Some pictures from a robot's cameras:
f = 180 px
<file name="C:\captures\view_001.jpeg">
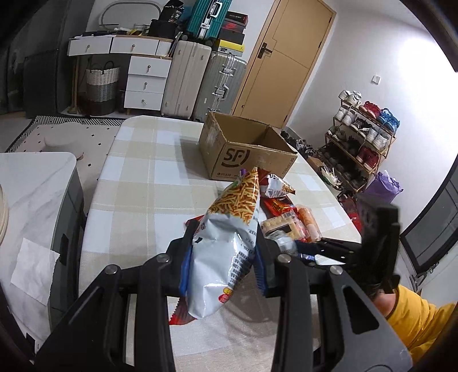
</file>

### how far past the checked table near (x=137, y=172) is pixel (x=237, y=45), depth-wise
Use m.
Approximately 0.94 meters.

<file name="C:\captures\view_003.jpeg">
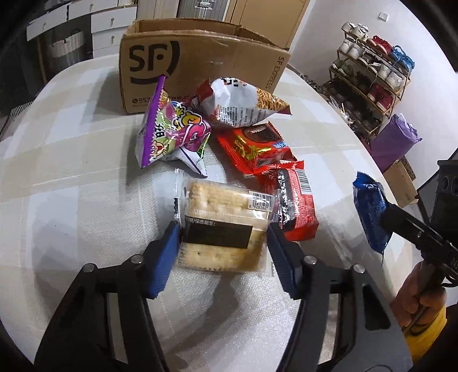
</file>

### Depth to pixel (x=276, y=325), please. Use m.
Close to 0.11 meters.

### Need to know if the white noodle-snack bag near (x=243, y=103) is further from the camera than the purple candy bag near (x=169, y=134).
yes

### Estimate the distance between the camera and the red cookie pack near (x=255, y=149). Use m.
Maybe 0.17 meters.

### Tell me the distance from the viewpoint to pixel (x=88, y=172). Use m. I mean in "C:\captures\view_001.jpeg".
Roughly 0.83 meters.

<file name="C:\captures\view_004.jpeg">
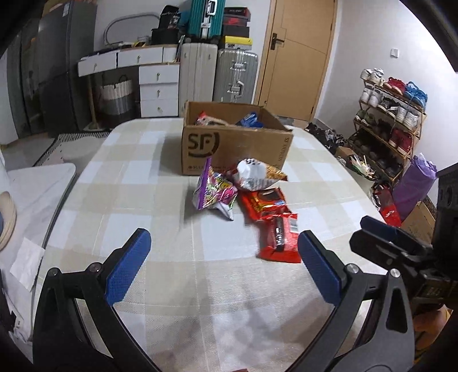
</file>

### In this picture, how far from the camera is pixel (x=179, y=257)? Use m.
Maybe 0.22 meters.

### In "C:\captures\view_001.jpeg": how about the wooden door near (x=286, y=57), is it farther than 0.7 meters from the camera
yes

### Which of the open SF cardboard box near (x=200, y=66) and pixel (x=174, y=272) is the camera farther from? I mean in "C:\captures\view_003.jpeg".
Probably the open SF cardboard box near (x=200, y=66).

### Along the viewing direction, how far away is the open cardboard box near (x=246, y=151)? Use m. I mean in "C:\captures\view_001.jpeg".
I'd estimate 0.43 meters.

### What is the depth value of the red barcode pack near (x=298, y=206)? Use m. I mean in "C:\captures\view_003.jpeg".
Close to 0.14 meters.

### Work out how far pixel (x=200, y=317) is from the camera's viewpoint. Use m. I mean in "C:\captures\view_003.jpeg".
Estimated at 0.10 meters.

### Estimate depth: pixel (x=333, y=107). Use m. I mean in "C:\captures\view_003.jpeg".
The camera is 0.77 meters from pixel (x=333, y=107).

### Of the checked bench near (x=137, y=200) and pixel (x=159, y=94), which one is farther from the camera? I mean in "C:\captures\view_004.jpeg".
Pixel (x=159, y=94) is farther.

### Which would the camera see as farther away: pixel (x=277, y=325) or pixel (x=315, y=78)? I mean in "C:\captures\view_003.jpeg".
Pixel (x=315, y=78), it's more distant.

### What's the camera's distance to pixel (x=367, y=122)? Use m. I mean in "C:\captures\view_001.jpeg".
Depth: 1.33 meters.

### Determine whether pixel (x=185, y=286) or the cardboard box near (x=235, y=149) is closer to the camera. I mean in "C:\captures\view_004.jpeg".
Closer: pixel (x=185, y=286)

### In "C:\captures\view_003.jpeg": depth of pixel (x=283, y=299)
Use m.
The camera is 0.12 meters from pixel (x=283, y=299).

